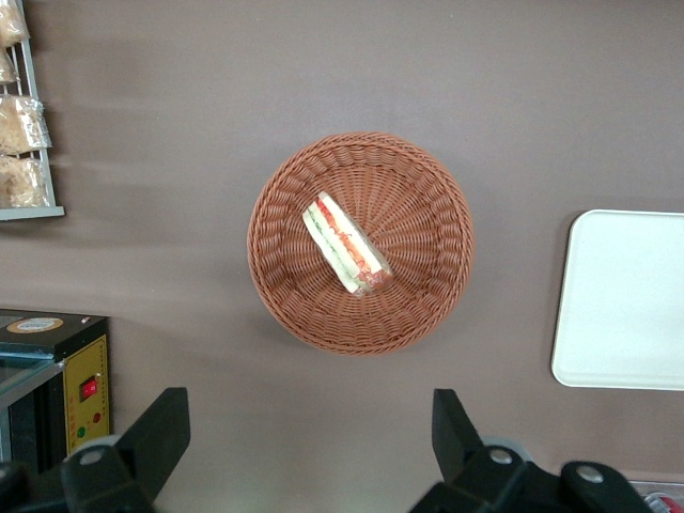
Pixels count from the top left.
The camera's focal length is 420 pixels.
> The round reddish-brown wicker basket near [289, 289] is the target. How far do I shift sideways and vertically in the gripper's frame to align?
6.4 cm left and 5.6 cm down.
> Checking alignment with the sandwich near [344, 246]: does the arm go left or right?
Right.
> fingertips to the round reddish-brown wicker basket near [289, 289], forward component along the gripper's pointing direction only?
41.9 cm.
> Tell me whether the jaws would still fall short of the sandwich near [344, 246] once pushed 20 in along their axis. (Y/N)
N.
